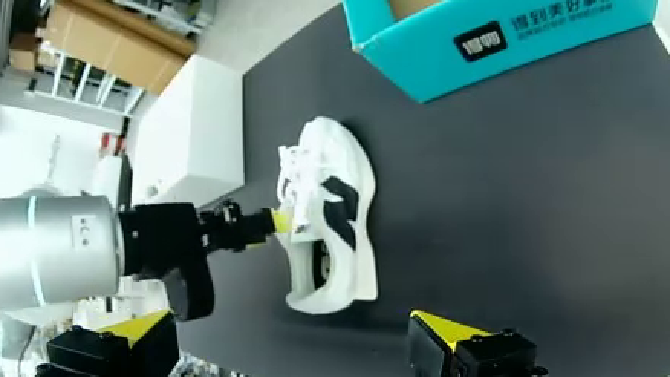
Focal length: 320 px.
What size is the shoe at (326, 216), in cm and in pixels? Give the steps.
Physical size ≈ 28.1 cm
Opposite edges: (325, 117), (328, 313)
Apparent size = √((328 - 325)² + (313 - 117)²) = 196 px
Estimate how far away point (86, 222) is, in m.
0.225
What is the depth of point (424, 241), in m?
0.390
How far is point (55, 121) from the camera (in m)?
4.041
